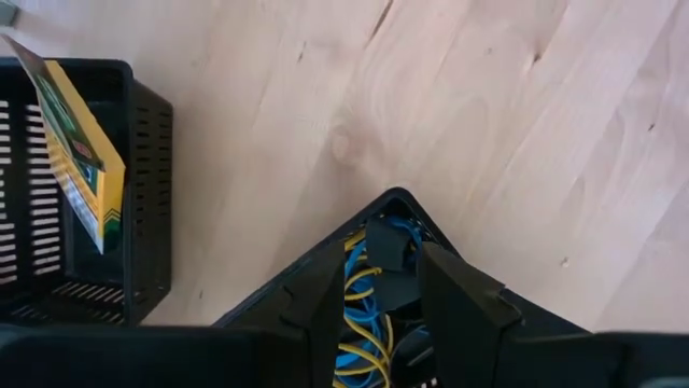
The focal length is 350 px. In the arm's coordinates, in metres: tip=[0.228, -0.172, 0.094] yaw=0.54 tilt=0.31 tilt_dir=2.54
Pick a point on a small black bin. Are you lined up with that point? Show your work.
Small black bin: pixel (397, 205)
Where the gripper would land: (385, 230)
Error right in the image ≈ 0.006 m
Error up in the image ≈ 0.012 m
Image right, in the arm's axes = (cos(yaw), sin(yaw)) = (cos(0.54), sin(0.54)) = (0.858, 0.514)
Image up, in the arm's axes = (-sin(yaw), cos(yaw)) = (-0.514, 0.858)
Move = error right × image right + error up × image up = 0.006 × (0.858, 0.514) + 0.012 × (-0.514, 0.858) = (-0.001, 0.013) m
Goal = tip + move = (0.228, -0.172) + (-0.001, 0.013) = (0.227, -0.159) m
Length of the move = √((-0.001)² + 0.013²) = 0.013 m
Lined up (within 0.02 m)? 0.013 < 0.02, so yes
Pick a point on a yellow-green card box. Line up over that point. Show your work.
Yellow-green card box: pixel (75, 152)
Where the gripper would land: (385, 230)
Error right in the image ≈ -0.142 m
Error up in the image ≈ 0.036 m
Image right, in the arm's axes = (cos(yaw), sin(yaw)) = (cos(0.54), sin(0.54)) = (0.858, 0.514)
Image up, in the arm's axes = (-sin(yaw), cos(yaw)) = (-0.514, 0.858)
Move = error right × image right + error up × image up = -0.142 × (0.858, 0.514) + 0.036 × (-0.514, 0.858) = (-0.140, -0.042) m
Goal = tip + move = (0.228, -0.172) + (-0.140, -0.042) = (0.088, -0.214) m
Length of the move = √((-0.140)² + (-0.042)²) = 0.146 m
Lined up before the move (within 0.02 m)? 0.146 ≥ 0.02, so no
